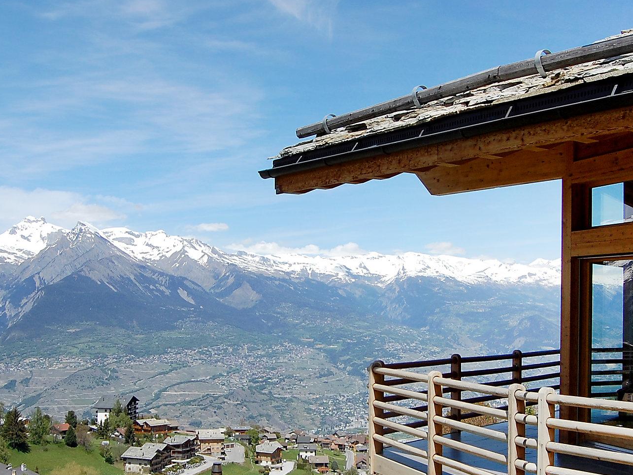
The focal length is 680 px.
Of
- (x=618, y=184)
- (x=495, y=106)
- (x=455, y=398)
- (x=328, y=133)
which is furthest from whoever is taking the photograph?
(x=455, y=398)

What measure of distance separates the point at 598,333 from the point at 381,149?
3.25 meters

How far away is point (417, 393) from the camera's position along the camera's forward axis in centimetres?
672

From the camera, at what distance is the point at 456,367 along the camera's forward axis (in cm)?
938

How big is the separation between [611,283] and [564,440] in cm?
187

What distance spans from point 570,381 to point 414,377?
2029mm

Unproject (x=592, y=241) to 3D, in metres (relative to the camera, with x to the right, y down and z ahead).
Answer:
(3.07, 0.05, 7.48)

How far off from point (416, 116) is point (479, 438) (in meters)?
4.67

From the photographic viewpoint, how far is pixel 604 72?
5395 millimetres

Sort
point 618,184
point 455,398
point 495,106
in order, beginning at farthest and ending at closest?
point 455,398 > point 618,184 > point 495,106

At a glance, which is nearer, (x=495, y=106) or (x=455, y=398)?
(x=495, y=106)

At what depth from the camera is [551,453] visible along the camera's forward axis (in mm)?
5332

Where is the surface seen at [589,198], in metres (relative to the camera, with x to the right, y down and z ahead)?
(3.11, -0.44, 7.68)

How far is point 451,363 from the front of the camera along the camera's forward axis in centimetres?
928

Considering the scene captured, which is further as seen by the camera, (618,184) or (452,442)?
(618,184)

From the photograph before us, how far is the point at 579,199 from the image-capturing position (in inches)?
305

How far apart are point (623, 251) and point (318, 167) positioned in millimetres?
3492

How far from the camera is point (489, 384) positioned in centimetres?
626

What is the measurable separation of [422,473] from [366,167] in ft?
10.9

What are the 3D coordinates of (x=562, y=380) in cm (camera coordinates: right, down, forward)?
(285, 166, 773)

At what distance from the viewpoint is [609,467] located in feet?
21.6

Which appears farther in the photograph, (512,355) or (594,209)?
(512,355)

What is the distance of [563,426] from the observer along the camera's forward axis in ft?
16.2
